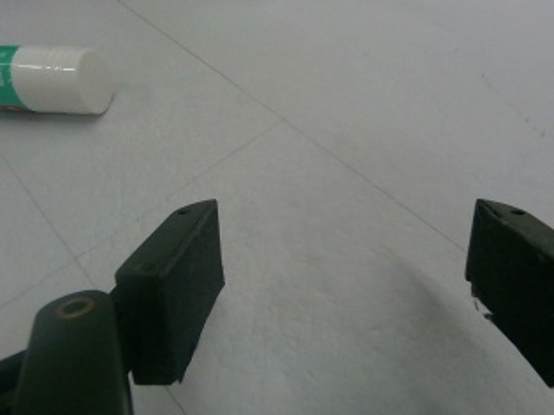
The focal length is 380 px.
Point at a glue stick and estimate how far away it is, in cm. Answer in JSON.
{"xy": [27, 78], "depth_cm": 14.1}
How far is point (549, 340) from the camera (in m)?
0.070
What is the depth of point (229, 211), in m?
0.133
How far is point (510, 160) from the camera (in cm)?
14.8
